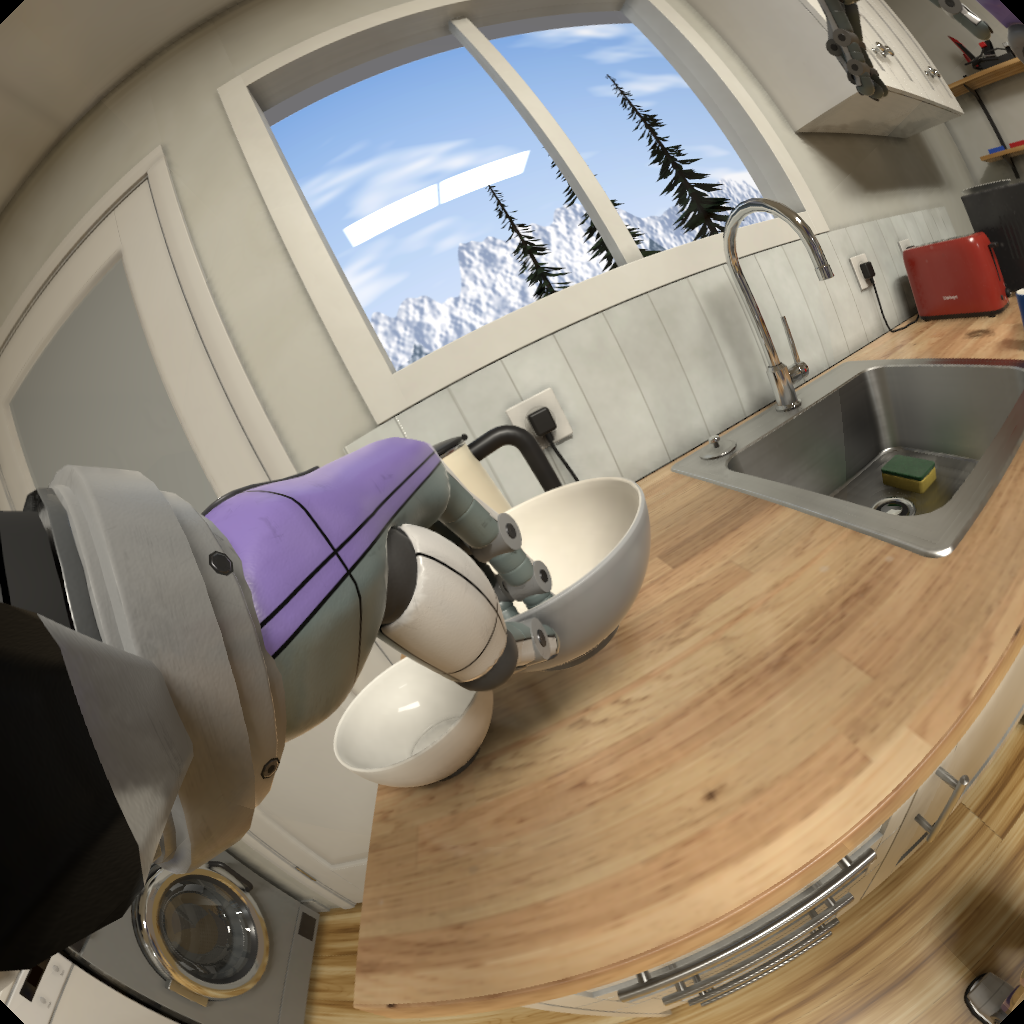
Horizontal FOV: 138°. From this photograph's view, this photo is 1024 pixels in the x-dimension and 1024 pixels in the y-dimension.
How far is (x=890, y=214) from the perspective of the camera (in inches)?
26.08

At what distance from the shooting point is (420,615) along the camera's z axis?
3.50 inches

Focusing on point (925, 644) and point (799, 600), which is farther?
point (799, 600)

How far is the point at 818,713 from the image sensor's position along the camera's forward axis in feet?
0.629

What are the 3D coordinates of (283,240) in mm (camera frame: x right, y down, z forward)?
(-387, -459, 547)

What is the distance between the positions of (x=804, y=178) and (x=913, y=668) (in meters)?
1.105

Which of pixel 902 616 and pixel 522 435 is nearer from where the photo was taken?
pixel 902 616

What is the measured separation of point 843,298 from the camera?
2.279ft

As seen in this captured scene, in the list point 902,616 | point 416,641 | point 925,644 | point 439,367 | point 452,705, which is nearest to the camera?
point 416,641

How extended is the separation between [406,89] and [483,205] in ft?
3.697

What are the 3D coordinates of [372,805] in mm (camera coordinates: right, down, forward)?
(-346, 729, 846)

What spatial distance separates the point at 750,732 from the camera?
0.695 ft

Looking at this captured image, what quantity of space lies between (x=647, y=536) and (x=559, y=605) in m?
0.062

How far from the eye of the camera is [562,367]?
26.13 inches

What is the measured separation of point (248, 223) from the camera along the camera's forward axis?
0.535m

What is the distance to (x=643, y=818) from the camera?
197 millimetres

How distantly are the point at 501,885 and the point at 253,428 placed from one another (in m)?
0.707

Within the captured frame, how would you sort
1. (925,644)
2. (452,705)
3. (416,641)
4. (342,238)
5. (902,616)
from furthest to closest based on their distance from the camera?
(342,238) > (452,705) > (902,616) > (925,644) > (416,641)

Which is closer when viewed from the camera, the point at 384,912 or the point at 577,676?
the point at 384,912

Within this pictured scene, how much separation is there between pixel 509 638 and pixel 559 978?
0.647ft

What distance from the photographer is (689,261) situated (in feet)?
2.103

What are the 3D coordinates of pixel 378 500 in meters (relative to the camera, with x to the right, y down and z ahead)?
(-0.029, -0.002, 0.090)

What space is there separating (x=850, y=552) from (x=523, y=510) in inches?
11.36
